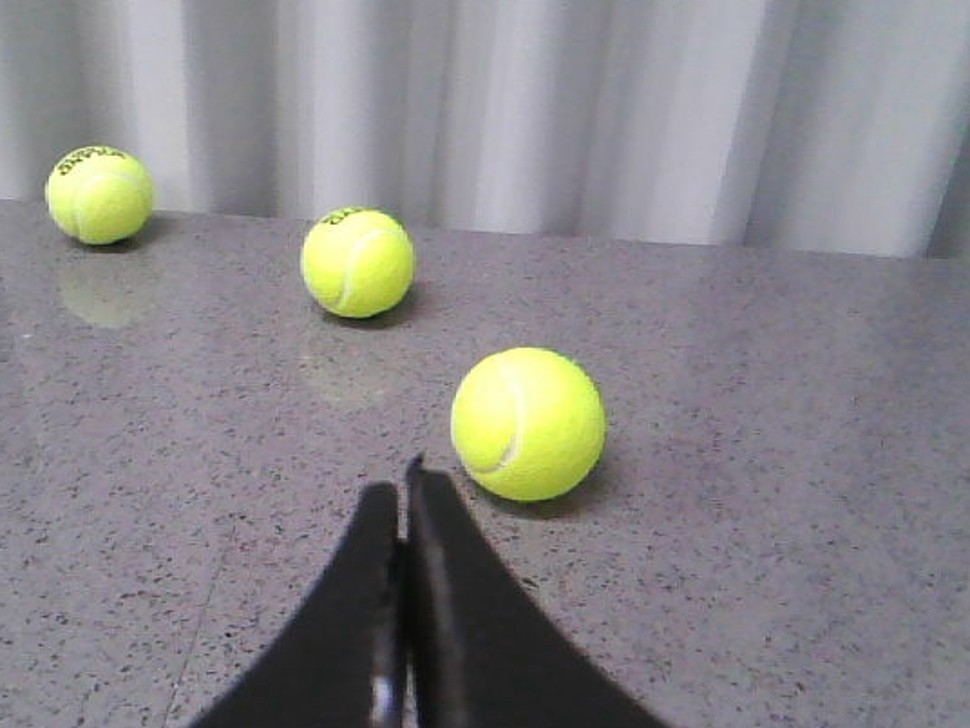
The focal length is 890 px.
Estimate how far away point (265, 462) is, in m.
0.411
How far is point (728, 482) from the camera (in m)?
0.414
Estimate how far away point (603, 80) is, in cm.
65.2
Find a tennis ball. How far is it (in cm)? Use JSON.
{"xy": [529, 421], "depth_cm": 36.2}
